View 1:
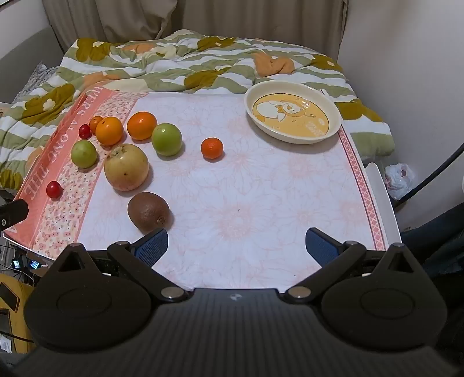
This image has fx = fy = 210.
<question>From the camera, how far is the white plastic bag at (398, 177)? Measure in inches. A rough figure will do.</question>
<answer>around 27 inches</answer>
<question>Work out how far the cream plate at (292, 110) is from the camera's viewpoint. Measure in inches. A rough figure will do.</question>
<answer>around 17 inches</answer>
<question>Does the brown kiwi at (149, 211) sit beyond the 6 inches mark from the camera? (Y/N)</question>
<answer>Y</answer>
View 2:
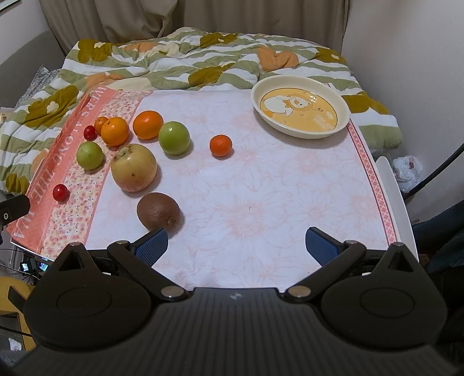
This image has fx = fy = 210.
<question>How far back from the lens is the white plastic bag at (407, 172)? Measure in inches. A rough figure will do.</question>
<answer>around 26 inches</answer>
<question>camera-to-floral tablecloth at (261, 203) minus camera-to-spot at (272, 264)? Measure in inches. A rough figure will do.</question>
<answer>around 2 inches</answer>
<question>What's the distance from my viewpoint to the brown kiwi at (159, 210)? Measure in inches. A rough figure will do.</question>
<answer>around 10 inches</answer>
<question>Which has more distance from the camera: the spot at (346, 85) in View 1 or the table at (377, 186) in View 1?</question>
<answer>the spot at (346, 85) in View 1</answer>
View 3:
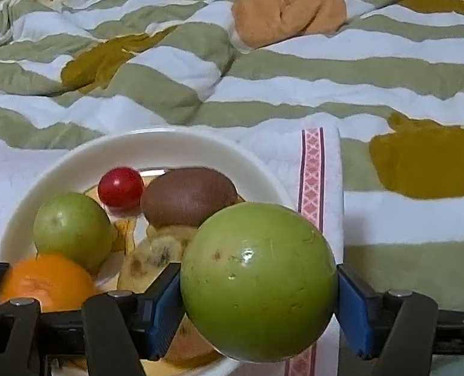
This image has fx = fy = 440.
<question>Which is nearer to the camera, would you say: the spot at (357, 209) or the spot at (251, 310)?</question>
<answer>the spot at (251, 310)</answer>
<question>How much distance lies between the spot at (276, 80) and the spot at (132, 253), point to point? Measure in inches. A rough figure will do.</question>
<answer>around 21 inches</answer>
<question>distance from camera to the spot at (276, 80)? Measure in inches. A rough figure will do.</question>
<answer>around 28 inches</answer>
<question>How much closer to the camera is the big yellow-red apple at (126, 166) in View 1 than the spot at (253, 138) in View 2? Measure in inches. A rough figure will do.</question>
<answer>4 inches</answer>
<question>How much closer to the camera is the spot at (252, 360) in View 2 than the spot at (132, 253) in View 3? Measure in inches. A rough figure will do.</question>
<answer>8 inches</answer>
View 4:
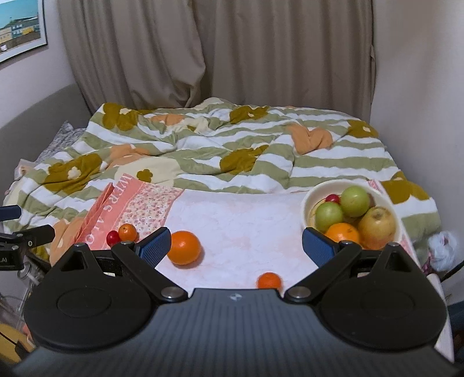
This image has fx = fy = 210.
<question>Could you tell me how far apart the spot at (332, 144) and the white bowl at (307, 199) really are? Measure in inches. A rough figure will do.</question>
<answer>around 26 inches</answer>
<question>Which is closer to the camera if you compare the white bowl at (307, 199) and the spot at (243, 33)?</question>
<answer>the white bowl at (307, 199)</answer>
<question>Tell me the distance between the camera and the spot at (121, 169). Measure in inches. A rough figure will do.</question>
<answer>around 32 inches</answer>
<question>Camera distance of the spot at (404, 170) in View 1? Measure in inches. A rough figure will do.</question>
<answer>around 27 inches</answer>
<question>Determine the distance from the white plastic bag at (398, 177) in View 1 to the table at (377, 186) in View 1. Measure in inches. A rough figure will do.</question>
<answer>around 22 inches</answer>
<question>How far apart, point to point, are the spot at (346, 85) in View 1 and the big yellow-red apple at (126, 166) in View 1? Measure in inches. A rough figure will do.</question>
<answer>around 39 inches</answer>
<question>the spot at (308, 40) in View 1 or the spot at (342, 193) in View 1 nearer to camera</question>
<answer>the spot at (342, 193) in View 1</answer>
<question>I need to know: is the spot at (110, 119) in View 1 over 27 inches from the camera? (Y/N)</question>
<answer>N</answer>
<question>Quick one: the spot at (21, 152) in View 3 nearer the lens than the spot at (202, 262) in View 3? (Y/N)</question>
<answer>N</answer>
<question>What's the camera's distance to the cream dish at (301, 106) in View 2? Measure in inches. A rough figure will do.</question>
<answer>around 17 inches</answer>
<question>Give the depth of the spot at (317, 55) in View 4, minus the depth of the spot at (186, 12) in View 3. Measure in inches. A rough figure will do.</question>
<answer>13 inches</answer>
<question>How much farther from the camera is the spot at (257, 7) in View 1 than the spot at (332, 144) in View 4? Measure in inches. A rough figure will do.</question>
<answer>7 inches</answer>
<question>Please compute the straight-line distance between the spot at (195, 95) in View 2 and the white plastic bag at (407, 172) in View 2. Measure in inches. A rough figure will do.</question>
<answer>around 32 inches</answer>
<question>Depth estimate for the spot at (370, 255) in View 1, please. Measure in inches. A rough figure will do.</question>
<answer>around 3 inches</answer>
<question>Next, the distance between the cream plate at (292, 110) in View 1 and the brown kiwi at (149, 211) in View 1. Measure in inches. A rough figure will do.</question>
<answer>around 14 inches</answer>
